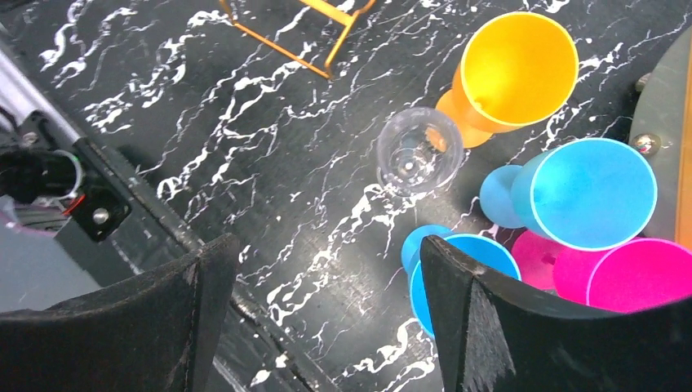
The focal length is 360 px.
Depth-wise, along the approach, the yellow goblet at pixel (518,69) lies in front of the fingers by 207 mm.
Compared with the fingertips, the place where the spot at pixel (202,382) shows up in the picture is lower.
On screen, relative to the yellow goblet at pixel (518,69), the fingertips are lower.
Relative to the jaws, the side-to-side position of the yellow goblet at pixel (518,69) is 164 mm to the right.
